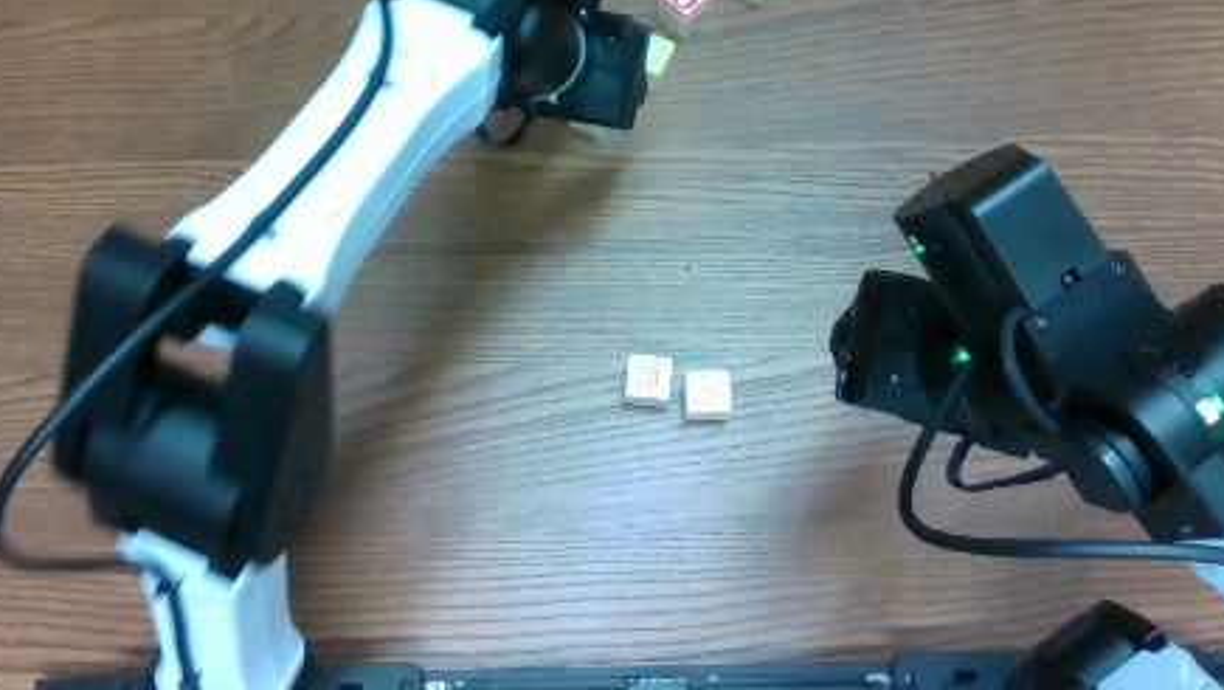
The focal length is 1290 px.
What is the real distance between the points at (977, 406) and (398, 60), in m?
0.292
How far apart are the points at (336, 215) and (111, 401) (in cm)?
10.8
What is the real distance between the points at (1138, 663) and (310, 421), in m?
0.463
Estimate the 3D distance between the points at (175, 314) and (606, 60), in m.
0.338
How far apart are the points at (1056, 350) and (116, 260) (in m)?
0.347
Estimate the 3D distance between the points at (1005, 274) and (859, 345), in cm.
13.7
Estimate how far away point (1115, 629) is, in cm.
69.3
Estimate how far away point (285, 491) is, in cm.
49.0
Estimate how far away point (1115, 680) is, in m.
0.666
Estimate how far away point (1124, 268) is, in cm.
48.5
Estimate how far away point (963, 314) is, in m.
0.516
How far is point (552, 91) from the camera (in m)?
0.747
